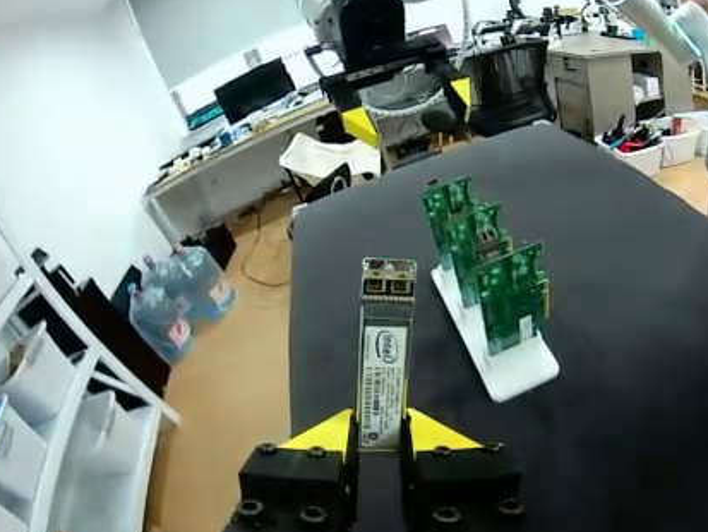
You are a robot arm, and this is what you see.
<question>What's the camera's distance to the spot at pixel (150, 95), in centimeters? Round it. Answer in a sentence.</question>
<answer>From where the picture was taken, the spot at pixel (150, 95) is about 275 cm away.</answer>
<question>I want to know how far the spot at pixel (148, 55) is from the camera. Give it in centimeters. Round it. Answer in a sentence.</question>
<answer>Relative to the camera, the spot at pixel (148, 55) sits at a depth of 255 cm.</answer>
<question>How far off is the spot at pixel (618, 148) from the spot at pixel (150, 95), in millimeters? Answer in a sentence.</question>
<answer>The vector from the spot at pixel (150, 95) to the spot at pixel (618, 148) has a length of 3730 mm.</answer>
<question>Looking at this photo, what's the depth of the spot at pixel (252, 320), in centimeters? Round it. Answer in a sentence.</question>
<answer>The spot at pixel (252, 320) is at a depth of 192 cm.</answer>
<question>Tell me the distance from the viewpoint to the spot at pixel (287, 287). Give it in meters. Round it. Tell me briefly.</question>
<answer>The spot at pixel (287, 287) sits 2.05 m from the camera.</answer>
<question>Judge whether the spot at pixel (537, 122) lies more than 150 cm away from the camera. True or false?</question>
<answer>False.</answer>
